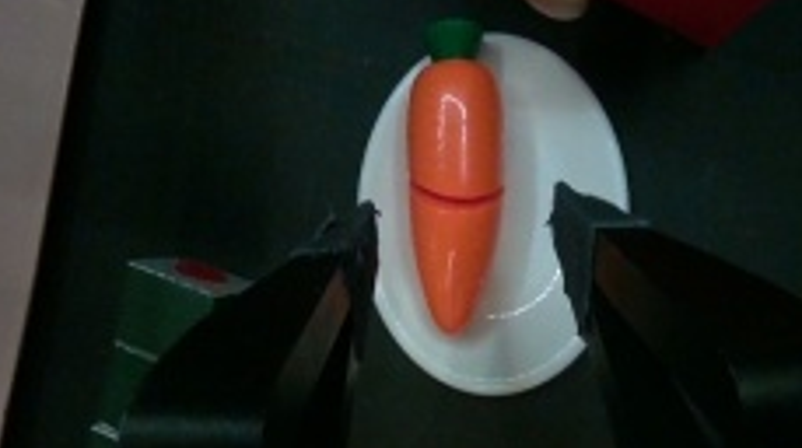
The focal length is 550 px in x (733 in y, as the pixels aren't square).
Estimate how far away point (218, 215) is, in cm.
22.3
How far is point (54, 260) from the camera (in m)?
0.24
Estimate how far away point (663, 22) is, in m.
0.20
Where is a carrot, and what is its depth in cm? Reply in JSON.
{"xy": [453, 117], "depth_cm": 17.5}
